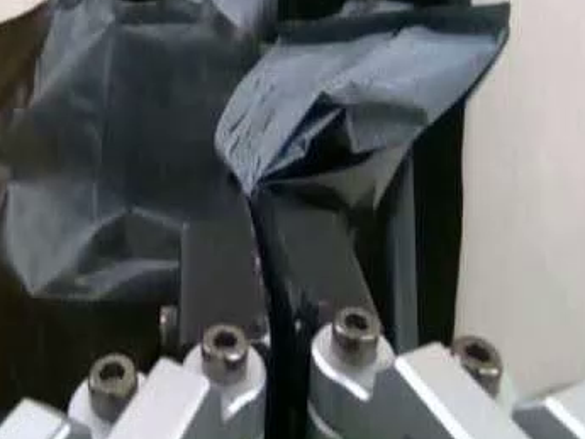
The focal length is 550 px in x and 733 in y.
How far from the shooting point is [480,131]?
42.0 centimetres

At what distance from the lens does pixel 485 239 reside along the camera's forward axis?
439 mm

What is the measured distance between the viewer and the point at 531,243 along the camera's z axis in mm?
435

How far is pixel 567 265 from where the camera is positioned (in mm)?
434

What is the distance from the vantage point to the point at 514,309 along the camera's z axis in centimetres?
44.9

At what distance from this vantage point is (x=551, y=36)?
398 mm

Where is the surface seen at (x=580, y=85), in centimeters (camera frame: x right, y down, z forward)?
(18.8, -6.7, 40.2)

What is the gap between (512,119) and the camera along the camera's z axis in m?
0.415

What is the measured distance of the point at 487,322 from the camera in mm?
453

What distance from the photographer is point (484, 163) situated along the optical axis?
425 millimetres
